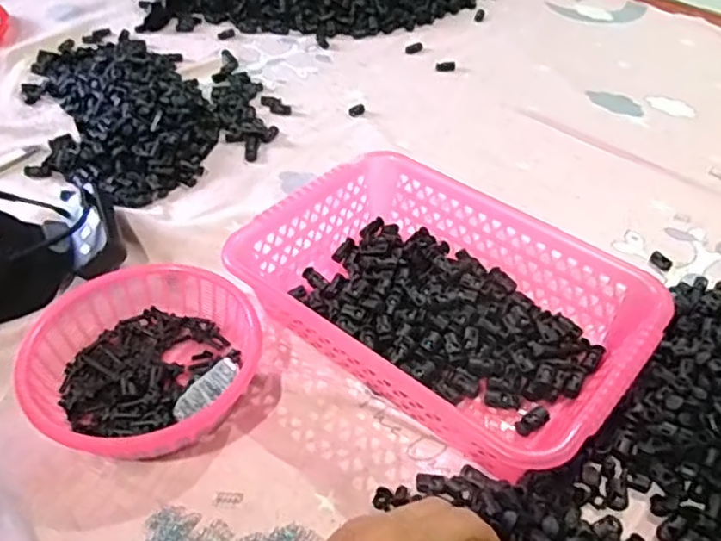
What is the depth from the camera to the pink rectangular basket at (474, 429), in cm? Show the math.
Edge pixels: (298, 188), (614, 407)
Real size parallel to the image plane: about 31.7 cm
Size in the image = sqrt((614 - 298)^2 + (407 - 188)^2) = 384 px
Focal length: about 640 px
Depth = focal length * real size / size in the image = 640 * 31.7 / 384 = 52.8 cm
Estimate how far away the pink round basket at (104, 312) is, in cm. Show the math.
Edge pixels: (15, 360), (260, 360)
Real size parallel to the image plane: about 18.9 cm
Size in the image = 260 - 15 = 245 px
Depth = focal length * real size / size in the image = 640 * 18.9 / 245 = 49.4 cm
